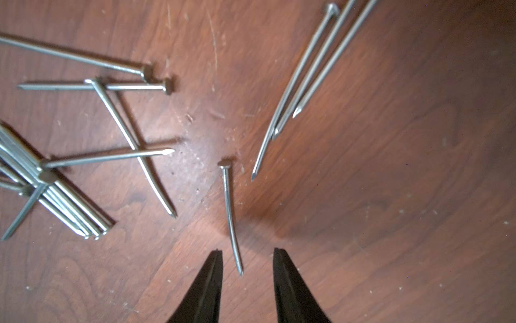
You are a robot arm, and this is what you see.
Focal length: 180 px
hand lateral shift for the nail at (224, 164) (cm; count right as positive): -1.3
EE vertical move in image to aim at the nail at (224, 164): up
camera-to-nail at (224, 164) distance (cm): 9.1
